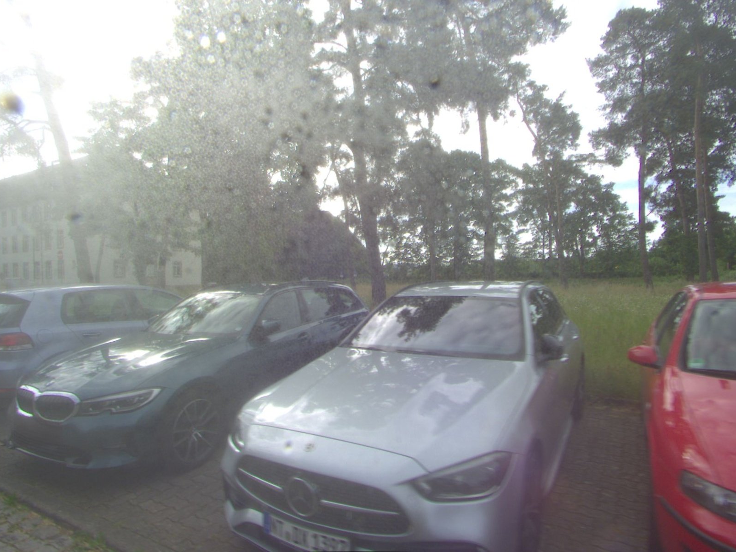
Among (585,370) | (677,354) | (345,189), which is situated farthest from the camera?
(345,189)

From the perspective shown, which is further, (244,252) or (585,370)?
(244,252)

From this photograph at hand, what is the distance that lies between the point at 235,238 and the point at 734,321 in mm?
25080

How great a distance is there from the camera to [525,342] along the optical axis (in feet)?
10.6

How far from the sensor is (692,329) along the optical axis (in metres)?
3.02

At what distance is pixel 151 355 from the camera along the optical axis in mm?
3851

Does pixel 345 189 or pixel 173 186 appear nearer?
pixel 345 189

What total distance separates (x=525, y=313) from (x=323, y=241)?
6.91 meters

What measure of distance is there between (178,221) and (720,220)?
4677cm

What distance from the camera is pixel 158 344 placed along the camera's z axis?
4.04 m

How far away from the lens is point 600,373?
226 inches

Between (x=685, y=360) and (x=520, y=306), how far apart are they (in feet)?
3.67

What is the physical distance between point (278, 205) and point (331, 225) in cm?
1393

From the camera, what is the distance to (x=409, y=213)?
56.5m

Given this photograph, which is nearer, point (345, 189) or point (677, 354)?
point (677, 354)

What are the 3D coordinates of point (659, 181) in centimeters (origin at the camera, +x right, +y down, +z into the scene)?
(2854, -893, 4540)

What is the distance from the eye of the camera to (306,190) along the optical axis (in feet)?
76.2

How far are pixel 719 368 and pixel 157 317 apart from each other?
5.56 meters

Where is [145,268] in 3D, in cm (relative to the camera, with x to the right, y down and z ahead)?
(-1600, -53, 3195)

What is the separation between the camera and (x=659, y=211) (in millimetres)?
47418

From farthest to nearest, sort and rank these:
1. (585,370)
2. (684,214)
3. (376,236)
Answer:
(684,214), (376,236), (585,370)

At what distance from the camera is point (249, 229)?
2463 cm

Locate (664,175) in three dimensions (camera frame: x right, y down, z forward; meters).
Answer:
(28.80, -9.39, 45.17)
